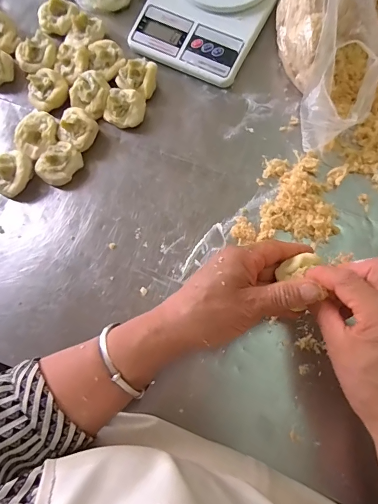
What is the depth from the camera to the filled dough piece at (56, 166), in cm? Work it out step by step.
Opposite edges: (42, 180), (75, 147)
Real span across the line of sight ≈ 5.6 cm
Apparent span = √((75 - 42)² + (180 - 147)²) = 47 px
Focal length ≈ 350 px
Distance = focal length · real span / apparent span = 350 · 5.6 / 47 = 41.7 cm
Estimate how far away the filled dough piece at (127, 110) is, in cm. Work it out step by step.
Opposite edges: (104, 108), (146, 108)
Real span across the line of sight ≈ 5.1 cm
Apparent span = 146 - 104 = 42 px
Distance = focal length · real span / apparent span = 350 · 5.1 / 42 = 42.5 cm
